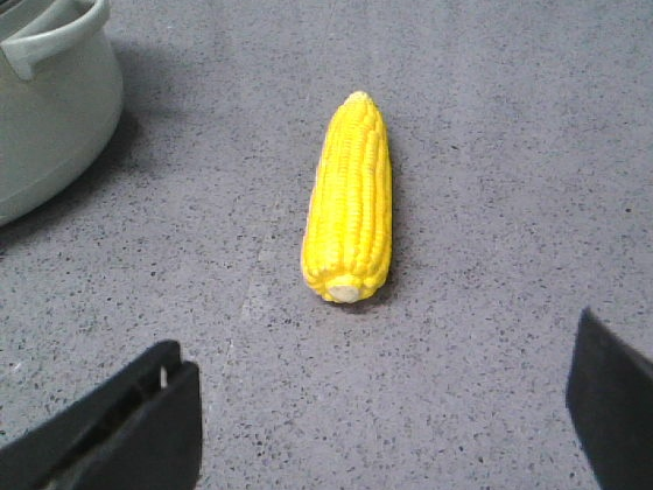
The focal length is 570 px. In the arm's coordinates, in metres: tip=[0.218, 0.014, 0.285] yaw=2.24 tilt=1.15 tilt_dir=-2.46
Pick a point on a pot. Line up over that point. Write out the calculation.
Pot: at (61, 76)
Spot straight below the gripper: below the image
Error right in the image ≈ -0.192 m
Error up in the image ≈ 0.252 m
Image right, in the arm's axes = (cos(yaw), sin(yaw)) = (cos(2.24), sin(2.24)) = (-0.620, 0.784)
Image up, in the arm's axes = (-sin(yaw), cos(yaw)) = (-0.784, -0.620)
Move = error right * image right + error up * image up = -0.192 * (-0.620, 0.784) + 0.252 * (-0.784, -0.620) = (-0.079, -0.307) m
Target = tip + move = (0.218, 0.014) + (-0.079, -0.307) = (0.139, -0.293) m
Distance to move = sqrt((-0.079)^2 + (-0.307)^2) = 0.317 m
Lined up before moving (within 0.02 m)? 0.317 >= 0.02, so no
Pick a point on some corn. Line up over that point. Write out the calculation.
Corn: at (345, 256)
Spot straight below the gripper: below the image
Error right in the image ≈ -0.023 m
Error up in the image ≈ 0.145 m
Image right, in the arm's axes = (cos(yaw), sin(yaw)) = (cos(2.24), sin(2.24)) = (-0.620, 0.784)
Image up, in the arm's axes = (-sin(yaw), cos(yaw)) = (-0.784, -0.620)
Move = error right * image right + error up * image up = -0.023 * (-0.620, 0.784) + 0.145 * (-0.784, -0.620) = (-0.099, -0.108) m
Target = tip + move = (0.218, 0.014) + (-0.099, -0.108) = (0.119, -0.094) m
Distance to move = sqrt((-0.099)^2 + (-0.108)^2) = 0.147 m
Lined up before moving (within 0.02 m)? 0.147 >= 0.02, so no
